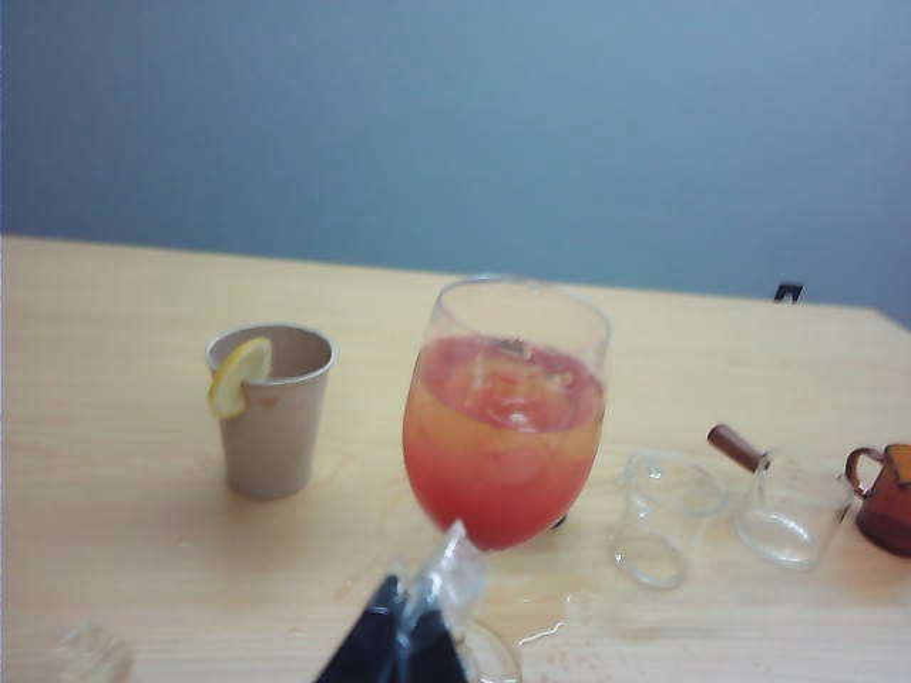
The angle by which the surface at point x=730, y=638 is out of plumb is 90 deg.
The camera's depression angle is 26 deg.
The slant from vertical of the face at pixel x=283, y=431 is 8 deg.
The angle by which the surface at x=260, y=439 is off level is 81 deg.
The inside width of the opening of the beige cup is 70 millimetres.
